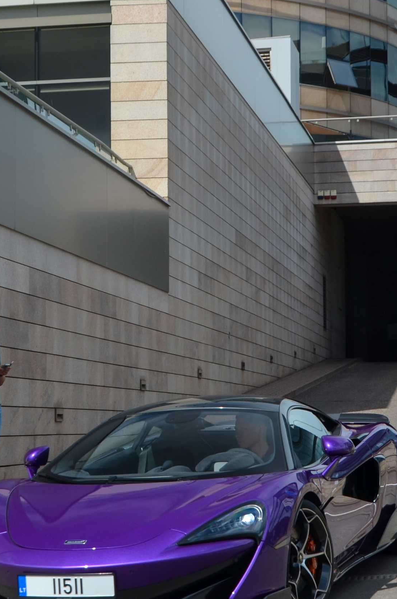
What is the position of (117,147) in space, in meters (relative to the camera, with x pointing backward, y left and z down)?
(-19.99, 1.32, -2.48)

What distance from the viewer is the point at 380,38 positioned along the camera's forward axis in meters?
49.1

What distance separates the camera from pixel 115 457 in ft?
23.5

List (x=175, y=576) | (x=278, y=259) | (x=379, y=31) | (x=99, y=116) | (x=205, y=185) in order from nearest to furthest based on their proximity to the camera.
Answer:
(x=175, y=576)
(x=99, y=116)
(x=205, y=185)
(x=278, y=259)
(x=379, y=31)

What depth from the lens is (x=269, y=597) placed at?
6005mm

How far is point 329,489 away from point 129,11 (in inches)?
539

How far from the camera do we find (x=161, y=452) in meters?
7.13

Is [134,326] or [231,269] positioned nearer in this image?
[134,326]

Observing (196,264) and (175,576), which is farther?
(196,264)

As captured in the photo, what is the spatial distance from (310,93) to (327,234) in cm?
537

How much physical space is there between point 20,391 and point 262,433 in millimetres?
6639

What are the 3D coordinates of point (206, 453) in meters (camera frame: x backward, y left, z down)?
(-7.01, -0.05, 0.89)

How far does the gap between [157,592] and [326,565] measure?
4.40 ft

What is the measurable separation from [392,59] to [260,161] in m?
21.5

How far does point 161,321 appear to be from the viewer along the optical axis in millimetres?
20063

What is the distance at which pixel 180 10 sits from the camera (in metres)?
20.5

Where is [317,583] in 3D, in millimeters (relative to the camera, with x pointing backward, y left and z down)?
(-6567, -646, 1548)

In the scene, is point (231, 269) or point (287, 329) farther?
point (287, 329)

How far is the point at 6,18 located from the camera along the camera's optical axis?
19.3 m

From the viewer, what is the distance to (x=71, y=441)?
1502 cm

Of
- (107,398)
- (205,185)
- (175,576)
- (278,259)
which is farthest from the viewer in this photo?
(278,259)

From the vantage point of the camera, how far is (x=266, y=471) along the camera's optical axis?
6727mm

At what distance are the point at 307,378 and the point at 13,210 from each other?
66.2ft
